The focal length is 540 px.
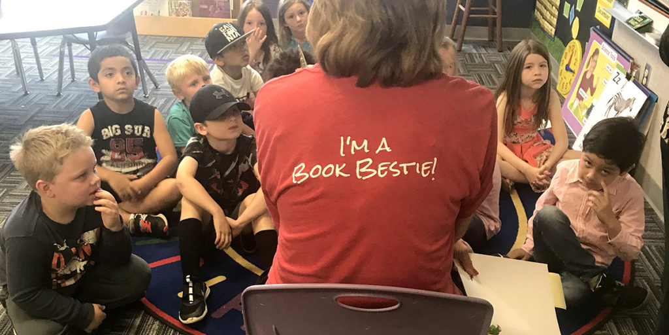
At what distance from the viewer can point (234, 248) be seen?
7.24 feet

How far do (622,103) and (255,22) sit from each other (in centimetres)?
198

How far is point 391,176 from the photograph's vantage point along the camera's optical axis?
0.94 meters

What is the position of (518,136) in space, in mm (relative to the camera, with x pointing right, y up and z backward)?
(912, 154, -2670)

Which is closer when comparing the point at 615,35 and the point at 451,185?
the point at 451,185

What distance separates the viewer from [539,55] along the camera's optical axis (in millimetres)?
2492

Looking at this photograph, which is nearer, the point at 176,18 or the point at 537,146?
the point at 537,146

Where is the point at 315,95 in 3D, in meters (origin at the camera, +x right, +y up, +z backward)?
(-0.04, 0.13, -0.98)

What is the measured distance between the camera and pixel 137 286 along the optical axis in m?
1.85

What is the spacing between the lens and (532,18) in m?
4.64

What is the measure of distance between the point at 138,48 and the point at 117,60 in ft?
4.15

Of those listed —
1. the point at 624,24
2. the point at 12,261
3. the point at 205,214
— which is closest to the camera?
the point at 12,261

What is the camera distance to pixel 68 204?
5.19 feet

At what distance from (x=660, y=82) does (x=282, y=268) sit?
92.2 inches

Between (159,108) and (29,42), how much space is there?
1920 mm

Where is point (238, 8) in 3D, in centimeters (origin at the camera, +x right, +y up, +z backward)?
(-81, 135, -455)

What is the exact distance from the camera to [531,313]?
4.98ft

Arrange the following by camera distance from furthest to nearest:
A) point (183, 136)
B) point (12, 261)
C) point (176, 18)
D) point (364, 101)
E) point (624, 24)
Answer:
point (176, 18), point (624, 24), point (183, 136), point (12, 261), point (364, 101)

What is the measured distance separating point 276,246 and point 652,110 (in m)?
1.96

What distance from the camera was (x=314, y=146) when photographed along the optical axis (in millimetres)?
958

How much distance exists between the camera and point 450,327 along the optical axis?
0.93 meters

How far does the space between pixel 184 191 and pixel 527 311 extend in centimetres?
121

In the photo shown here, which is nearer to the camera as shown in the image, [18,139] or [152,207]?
[152,207]
